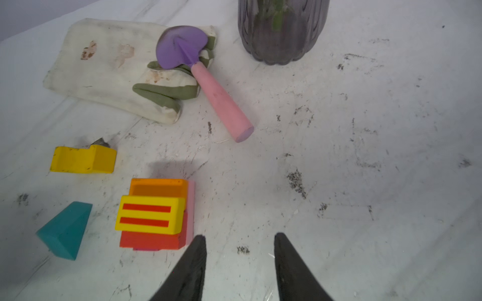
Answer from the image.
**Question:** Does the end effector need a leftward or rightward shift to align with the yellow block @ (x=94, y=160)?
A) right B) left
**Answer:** B)

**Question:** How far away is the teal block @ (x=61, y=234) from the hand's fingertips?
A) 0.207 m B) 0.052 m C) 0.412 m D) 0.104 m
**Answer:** A)

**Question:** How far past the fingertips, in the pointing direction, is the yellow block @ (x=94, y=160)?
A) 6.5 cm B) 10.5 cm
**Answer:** B)

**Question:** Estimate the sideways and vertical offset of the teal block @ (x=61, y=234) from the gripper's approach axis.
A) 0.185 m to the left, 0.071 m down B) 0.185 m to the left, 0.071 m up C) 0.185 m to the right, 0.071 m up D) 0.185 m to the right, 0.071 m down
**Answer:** A)

